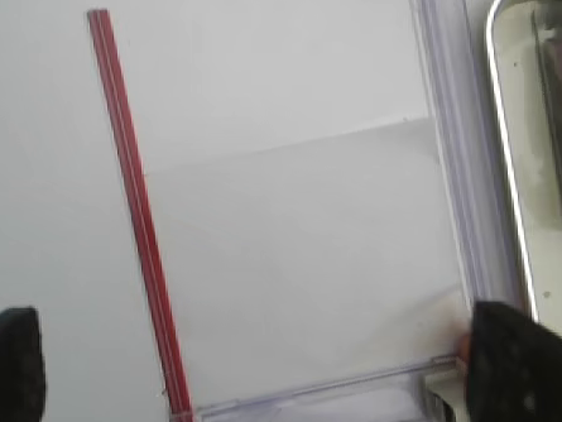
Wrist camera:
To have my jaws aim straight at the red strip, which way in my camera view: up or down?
Up.

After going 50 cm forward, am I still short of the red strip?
Nope.

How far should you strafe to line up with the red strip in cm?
Left 7.6 cm.

